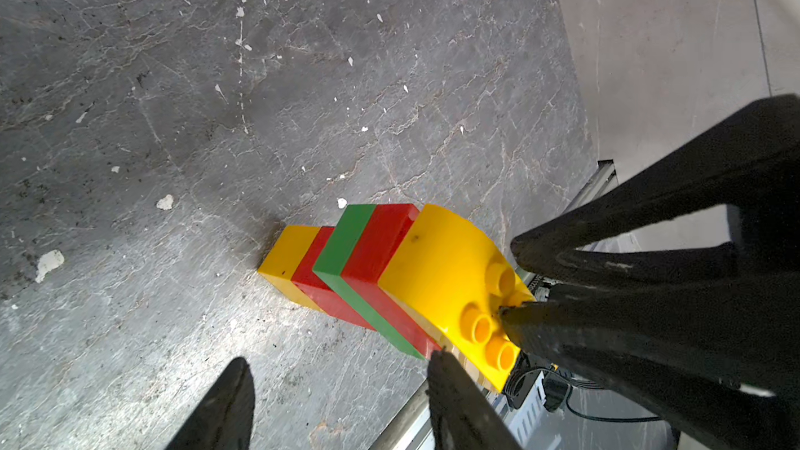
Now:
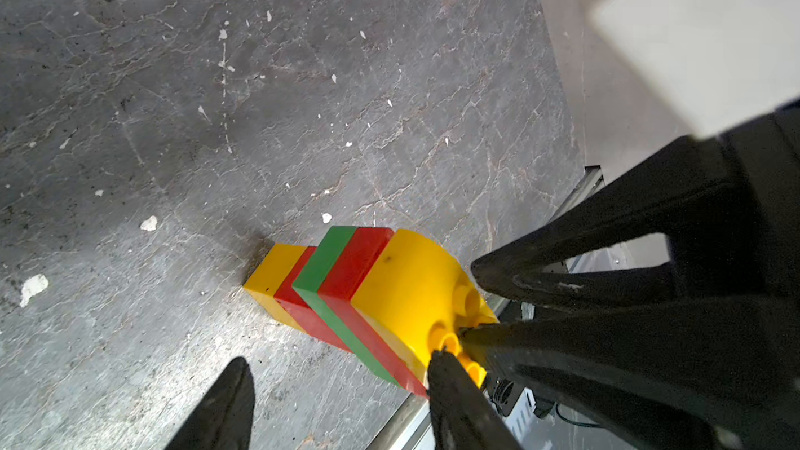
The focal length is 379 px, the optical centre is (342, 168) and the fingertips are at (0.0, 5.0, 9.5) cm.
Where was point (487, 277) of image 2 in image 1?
[528, 254]
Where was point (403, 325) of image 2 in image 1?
[432, 306]
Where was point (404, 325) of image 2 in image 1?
[433, 306]
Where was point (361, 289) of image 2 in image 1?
[388, 269]
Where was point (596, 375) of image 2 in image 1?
[658, 356]
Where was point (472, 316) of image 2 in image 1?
[506, 296]
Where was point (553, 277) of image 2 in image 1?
[599, 255]
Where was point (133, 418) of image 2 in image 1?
[148, 398]
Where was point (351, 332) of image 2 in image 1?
[376, 312]
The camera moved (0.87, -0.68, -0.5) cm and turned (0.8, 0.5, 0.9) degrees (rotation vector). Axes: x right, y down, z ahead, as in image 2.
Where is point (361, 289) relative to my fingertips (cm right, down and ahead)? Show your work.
Match in image 1: (388, 269)
Lens distortion: small
Without the rotation = (388, 269) rotated by (-0.8, -0.5, -0.9) degrees = (386, 274)
Disparity in x = 386 - 361 = 25 px
Pixels from centre = 386 - 342 = 44 px
Depth = (focal length * move right - pixels from centre * move ahead) / disparity = (379 * 0.87 - 44 * (-0.5)) / 25 = (329.73 - (-22)) / 25 = 351.73 / 25 = 14.1 cm
Right of the camera ~ 0.7 cm
Down from the camera ~ 4.2 cm
Offset = (right, down, depth) - fingertips = (0.7, 4.2, 14.1) - (0.0, 5.0, 9.5) = (0.7, -0.8, 4.6) cm
Is that point where the fingertips would close? no
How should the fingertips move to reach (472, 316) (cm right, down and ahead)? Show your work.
Match in image 1: (506, 296)
Lens distortion: small
Without the rotation = (506, 296) rotated by (-0.8, -0.5, -0.9) degrees = (505, 299)
Disparity in x = 505 - 472 = 33 px
Pixels from centre = 505 - 342 = 163 px
Depth = (focal length * move right - pixels from centre * move ahead) / disparity = (379 * 0.87 - 163 * (-0.5)) / 33 = (329.73 - (-81.5)) / 33 = 411.23 / 33 = 12.5 cm
Right of the camera ~ 4.3 cm
Down from the camera ~ 4.6 cm
Offset = (right, down, depth) - fingertips = (4.3, 4.6, 12.5) - (0.0, 5.0, 9.5) = (4.3, -0.4, 3.0) cm
Is that point where the fingertips would close? no
